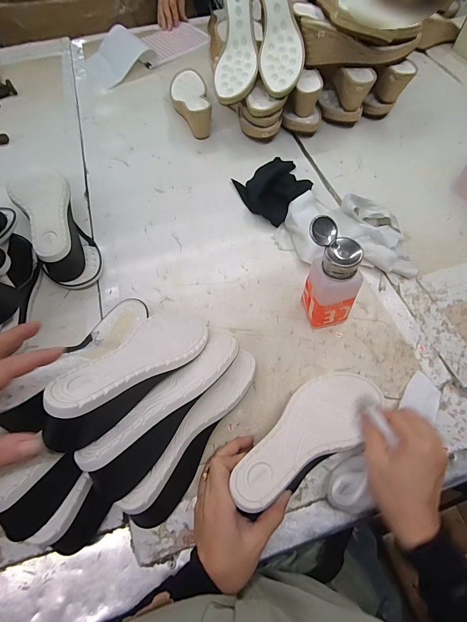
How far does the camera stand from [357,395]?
37.4 centimetres

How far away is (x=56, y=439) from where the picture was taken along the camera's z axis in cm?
29.5

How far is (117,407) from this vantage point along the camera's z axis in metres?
0.32

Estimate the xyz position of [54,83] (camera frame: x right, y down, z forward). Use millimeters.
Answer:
(-445, -566, 764)

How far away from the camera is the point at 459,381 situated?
39.6 centimetres

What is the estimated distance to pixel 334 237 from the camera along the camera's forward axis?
342 mm

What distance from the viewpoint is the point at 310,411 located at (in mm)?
359

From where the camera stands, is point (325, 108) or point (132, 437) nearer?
point (132, 437)

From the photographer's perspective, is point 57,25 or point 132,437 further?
point 57,25

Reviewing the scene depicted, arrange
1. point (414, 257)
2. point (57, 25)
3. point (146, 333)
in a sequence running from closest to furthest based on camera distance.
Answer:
point (146, 333) < point (414, 257) < point (57, 25)

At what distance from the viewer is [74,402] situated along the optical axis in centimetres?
26.9

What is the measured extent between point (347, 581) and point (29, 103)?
3.569 ft

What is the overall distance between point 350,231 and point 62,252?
17.09 inches

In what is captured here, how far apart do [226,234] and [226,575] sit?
0.45 m

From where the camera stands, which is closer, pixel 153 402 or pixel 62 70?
pixel 153 402

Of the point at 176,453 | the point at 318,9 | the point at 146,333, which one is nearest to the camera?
the point at 176,453

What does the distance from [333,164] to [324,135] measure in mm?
87

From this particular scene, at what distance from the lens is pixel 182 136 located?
0.66 meters

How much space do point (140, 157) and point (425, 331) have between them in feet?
2.00

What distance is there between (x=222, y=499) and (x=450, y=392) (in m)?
0.31

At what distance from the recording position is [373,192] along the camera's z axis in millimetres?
561

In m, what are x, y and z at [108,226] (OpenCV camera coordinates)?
(-0.222, -0.151, 0.546)

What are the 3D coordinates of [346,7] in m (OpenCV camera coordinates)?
(0.198, -0.533, 0.539)
